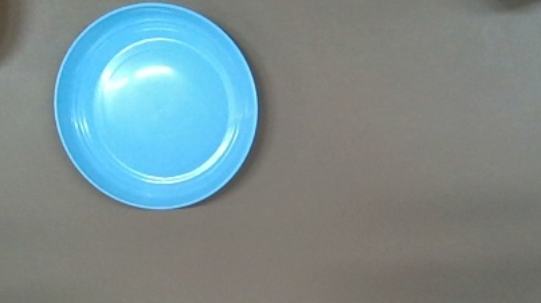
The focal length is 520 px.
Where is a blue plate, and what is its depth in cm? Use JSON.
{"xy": [156, 93], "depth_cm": 52.3}
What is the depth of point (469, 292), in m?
0.564
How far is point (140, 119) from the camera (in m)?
0.527
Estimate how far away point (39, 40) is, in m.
0.521
